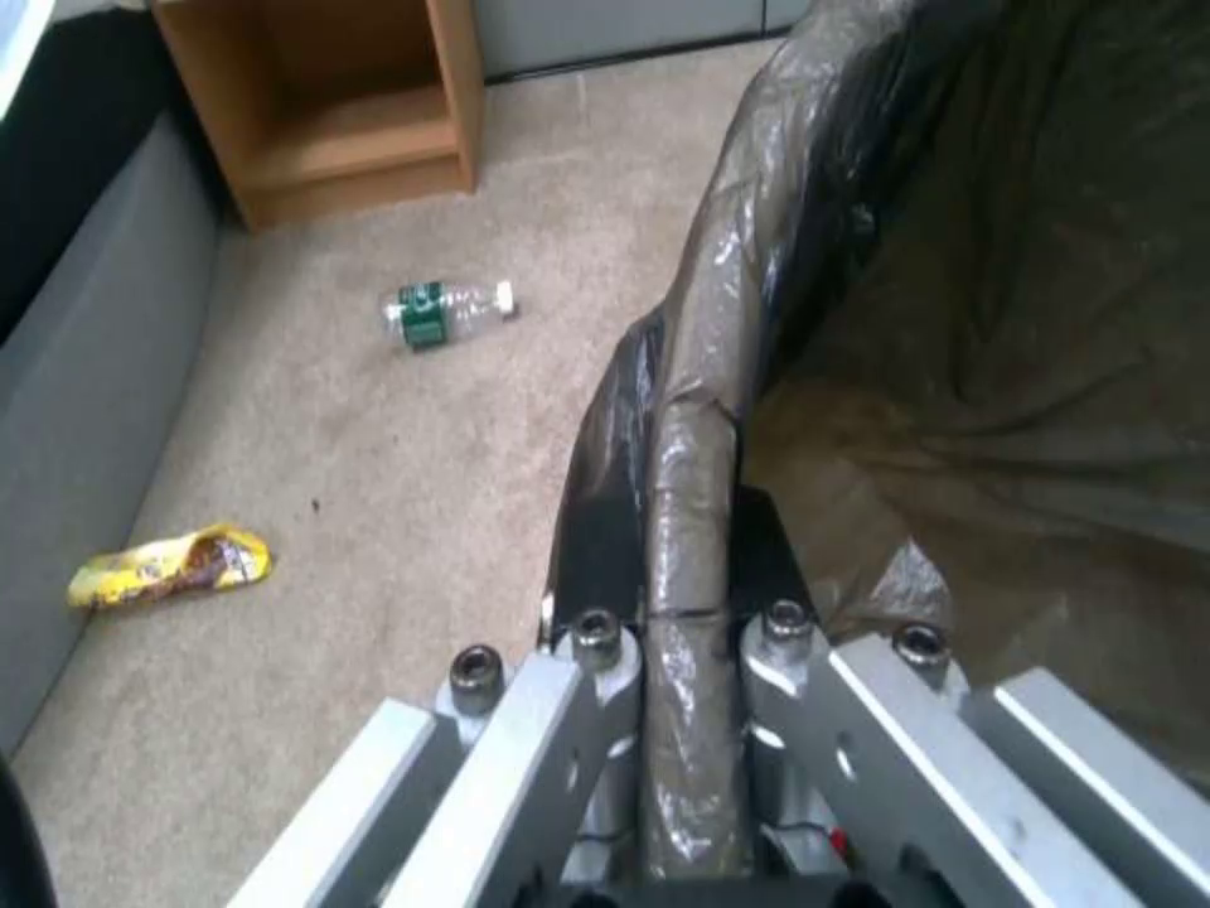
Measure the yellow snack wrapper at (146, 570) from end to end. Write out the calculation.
Real size ~ 19.9 cm
Edges: (69, 584), (268, 548)
Size in the image = sqrt((268 - 69)**2 + (584 - 548)**2) = 202 px
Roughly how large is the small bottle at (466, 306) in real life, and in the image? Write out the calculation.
Real size ~ 16.5 cm
Edges: (386, 323), (512, 297)
Size in the image = sqrt((512 - 386)**2 + (323 - 297)**2) = 129 px
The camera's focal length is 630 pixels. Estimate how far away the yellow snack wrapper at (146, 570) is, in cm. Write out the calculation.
Depth = focal length * real size / size in the image = 630 * 19.9 / 202 = 62.1 cm
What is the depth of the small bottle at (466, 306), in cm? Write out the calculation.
Depth = focal length * real size / size in the image = 630 * 16.5 / 129 = 80.6 cm
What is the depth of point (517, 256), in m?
0.933
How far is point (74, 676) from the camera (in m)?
0.631
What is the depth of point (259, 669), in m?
0.616
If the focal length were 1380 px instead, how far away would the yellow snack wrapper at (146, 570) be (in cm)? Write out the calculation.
Depth = focal length * real size / size in the image = 1380 * 19.9 / 202 = 136.0 cm
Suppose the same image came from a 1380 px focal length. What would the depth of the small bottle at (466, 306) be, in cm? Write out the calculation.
Depth = focal length * real size / size in the image = 1380 * 16.5 / 129 = 176.5 cm
